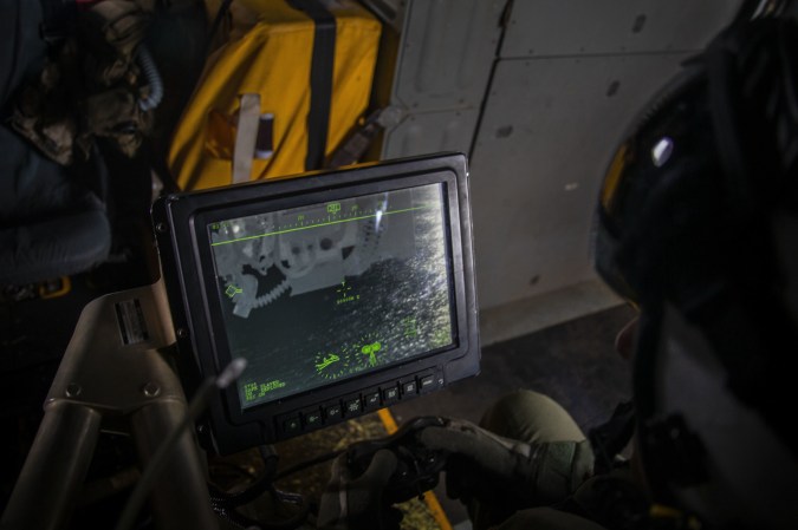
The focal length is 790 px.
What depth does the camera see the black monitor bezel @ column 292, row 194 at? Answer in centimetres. 76.0
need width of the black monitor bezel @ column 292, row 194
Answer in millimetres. 301
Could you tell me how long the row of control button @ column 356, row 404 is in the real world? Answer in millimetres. 169
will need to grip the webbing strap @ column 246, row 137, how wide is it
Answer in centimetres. 3.6
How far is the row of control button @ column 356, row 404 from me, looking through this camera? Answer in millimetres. 825
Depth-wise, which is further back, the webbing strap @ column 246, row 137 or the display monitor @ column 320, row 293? webbing strap
